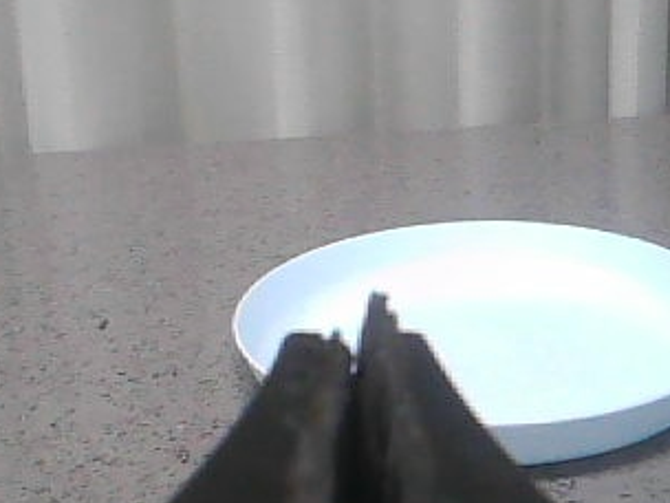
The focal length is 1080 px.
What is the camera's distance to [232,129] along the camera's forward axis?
773 mm

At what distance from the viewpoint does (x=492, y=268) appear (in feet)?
1.58

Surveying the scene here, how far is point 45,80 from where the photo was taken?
0.75 metres

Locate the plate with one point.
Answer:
[536, 323]

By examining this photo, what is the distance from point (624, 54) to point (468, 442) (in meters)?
0.71

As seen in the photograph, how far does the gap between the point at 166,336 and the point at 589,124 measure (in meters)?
0.41

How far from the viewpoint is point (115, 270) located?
52.6 cm

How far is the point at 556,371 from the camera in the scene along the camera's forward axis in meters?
0.39

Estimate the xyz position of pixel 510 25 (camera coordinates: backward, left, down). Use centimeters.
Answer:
(-75.1, -12.4, -15.9)

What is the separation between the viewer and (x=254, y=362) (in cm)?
37.3

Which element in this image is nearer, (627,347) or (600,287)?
(627,347)

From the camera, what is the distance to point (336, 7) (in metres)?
0.74

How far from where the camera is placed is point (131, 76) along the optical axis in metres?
0.76

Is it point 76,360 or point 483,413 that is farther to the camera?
point 76,360

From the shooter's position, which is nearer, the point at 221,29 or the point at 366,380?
the point at 366,380

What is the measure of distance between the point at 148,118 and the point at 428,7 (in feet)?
0.70

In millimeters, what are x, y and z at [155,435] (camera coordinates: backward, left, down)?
(-370, 60, 61)

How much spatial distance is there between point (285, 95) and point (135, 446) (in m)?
0.43
